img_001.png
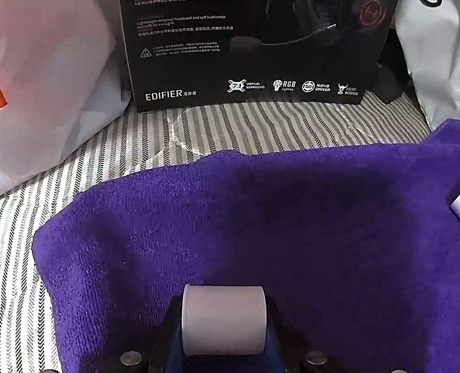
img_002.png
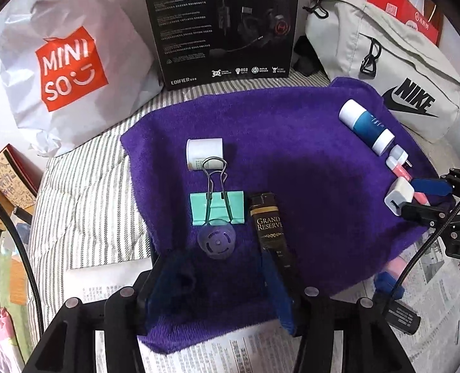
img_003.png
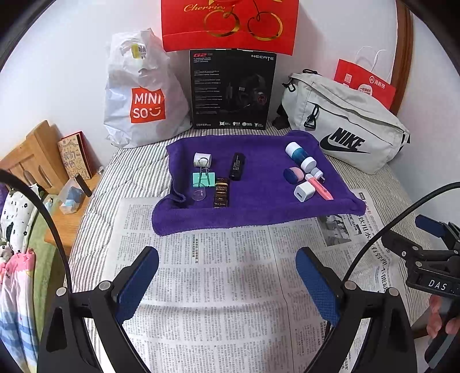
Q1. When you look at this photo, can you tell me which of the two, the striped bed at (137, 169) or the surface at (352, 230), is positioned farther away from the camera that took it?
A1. The striped bed at (137, 169).

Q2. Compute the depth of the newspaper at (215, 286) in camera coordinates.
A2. 21.6 cm.

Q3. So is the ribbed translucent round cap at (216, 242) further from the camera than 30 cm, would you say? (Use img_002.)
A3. Nope.

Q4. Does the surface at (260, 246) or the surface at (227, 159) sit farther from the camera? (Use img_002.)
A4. The surface at (227, 159).

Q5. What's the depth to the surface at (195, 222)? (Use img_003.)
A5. 26.3 cm.

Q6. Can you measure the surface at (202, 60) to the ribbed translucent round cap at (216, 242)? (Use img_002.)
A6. 25.4 cm.

